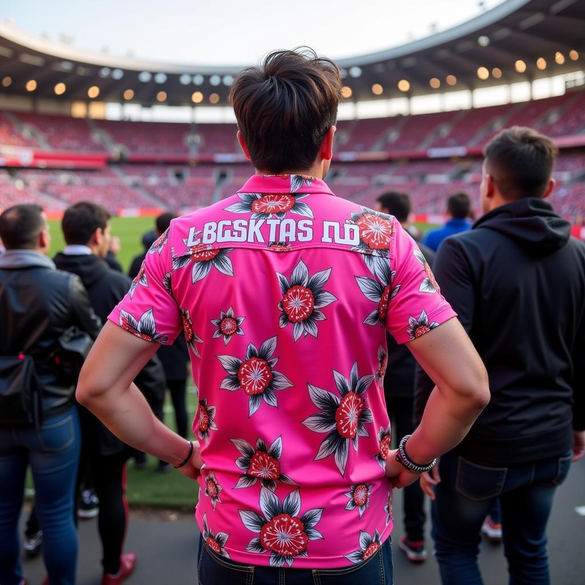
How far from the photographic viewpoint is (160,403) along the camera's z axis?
9.46ft

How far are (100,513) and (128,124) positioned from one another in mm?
52792

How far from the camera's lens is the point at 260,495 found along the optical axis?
4.21 ft

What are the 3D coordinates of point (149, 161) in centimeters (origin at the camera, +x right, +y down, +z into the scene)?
(-1423, -1309, 4903)

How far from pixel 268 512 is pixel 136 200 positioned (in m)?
43.8

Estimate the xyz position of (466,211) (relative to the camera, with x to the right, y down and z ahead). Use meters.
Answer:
(1.62, -0.76, 4.57)

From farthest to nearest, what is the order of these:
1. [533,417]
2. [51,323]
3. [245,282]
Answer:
[51,323], [533,417], [245,282]

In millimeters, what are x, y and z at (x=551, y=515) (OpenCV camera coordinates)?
(1869, 1613, 3551)

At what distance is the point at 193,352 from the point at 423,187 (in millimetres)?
40513

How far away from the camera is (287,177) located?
1279mm

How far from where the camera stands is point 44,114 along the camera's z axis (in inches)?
1789

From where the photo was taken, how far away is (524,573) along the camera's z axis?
215cm

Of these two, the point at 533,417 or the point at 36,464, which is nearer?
the point at 533,417

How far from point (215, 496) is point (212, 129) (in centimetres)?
5456

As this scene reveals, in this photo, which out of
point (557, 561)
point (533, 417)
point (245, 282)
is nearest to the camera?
point (245, 282)

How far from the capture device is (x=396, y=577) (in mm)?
3000

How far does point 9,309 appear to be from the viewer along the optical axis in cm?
240

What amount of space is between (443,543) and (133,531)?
2.32 m

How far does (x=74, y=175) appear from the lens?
1710 inches

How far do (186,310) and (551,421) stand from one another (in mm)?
1627

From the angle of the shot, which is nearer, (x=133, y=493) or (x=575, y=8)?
(x=133, y=493)

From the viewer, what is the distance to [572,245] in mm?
2096

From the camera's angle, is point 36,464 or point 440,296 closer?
point 440,296
